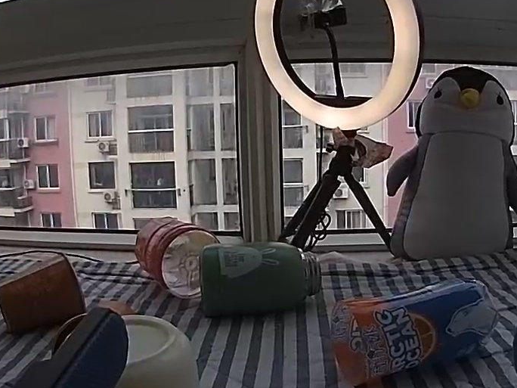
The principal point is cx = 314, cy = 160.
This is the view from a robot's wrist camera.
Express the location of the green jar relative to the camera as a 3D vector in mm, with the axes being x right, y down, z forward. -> (-71, 102, 458)
